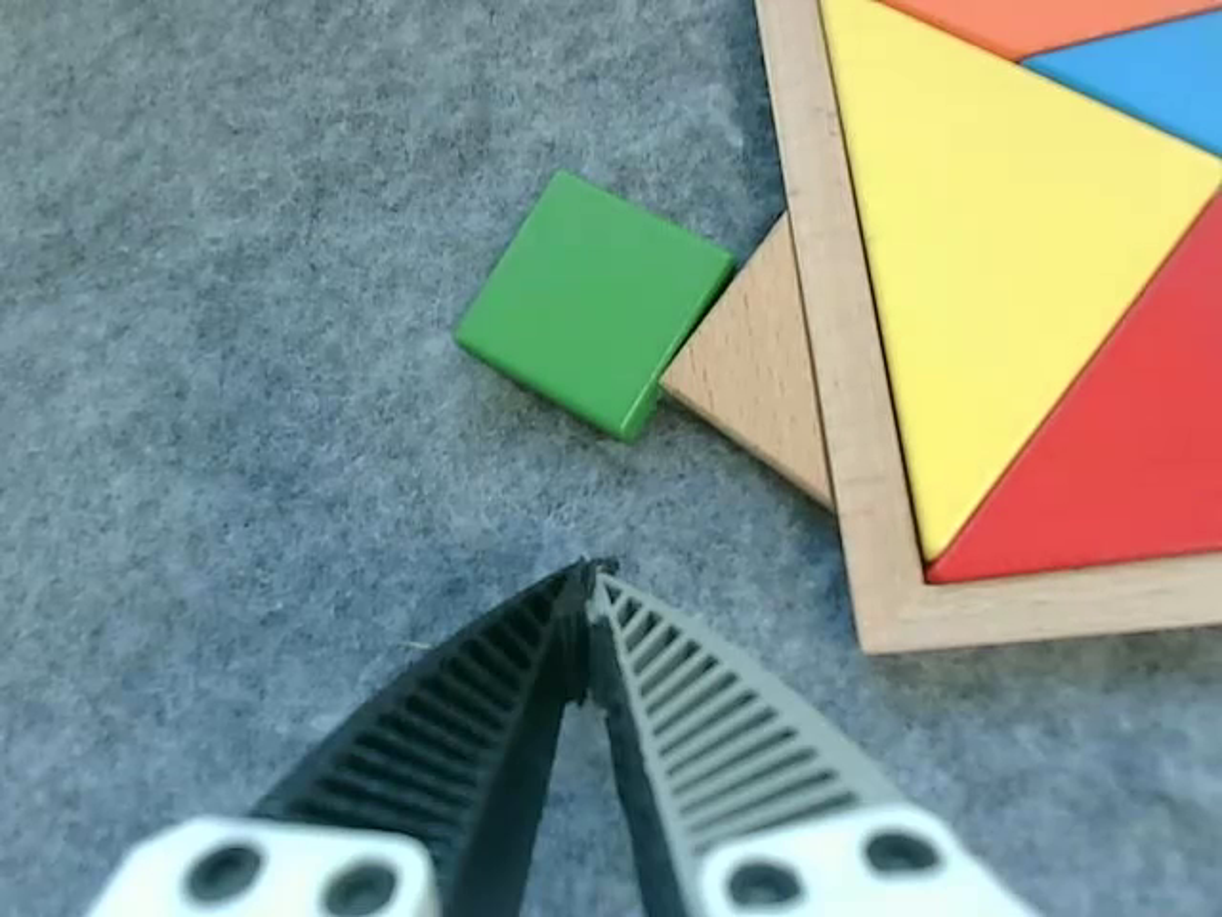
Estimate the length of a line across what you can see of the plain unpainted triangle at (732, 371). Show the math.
Actual span ~ 2.4 cm
Endpoints: (661, 383), (810, 360)
Span in the image = sqrt((810 - 661)**2 + (383 - 360)**2) = 151 px
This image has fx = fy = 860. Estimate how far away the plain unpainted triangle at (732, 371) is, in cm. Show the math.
Depth = focal length * actual span / span in the image = 860 * 2.4 / 151 = 13.7 cm
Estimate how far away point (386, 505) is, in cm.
16.1
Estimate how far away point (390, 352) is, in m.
0.17
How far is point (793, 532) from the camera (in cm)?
14.1
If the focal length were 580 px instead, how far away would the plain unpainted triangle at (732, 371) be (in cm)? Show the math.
Depth = focal length * actual span / span in the image = 580 * 2.4 / 151 = 9.2 cm
